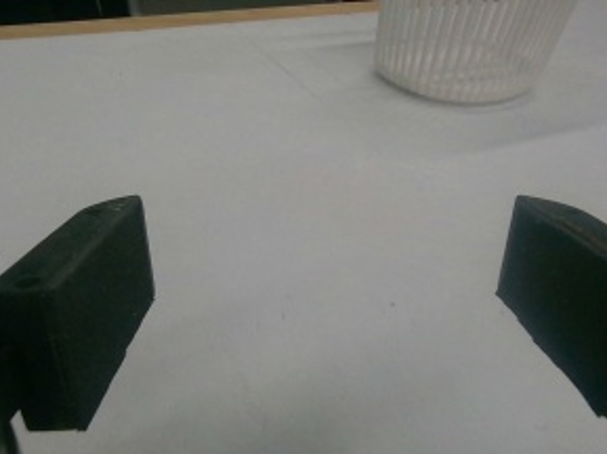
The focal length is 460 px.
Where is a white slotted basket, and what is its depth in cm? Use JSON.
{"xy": [463, 49], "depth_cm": 27.8}
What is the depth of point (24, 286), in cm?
7.0
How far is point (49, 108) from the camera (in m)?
0.257
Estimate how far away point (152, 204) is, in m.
0.202
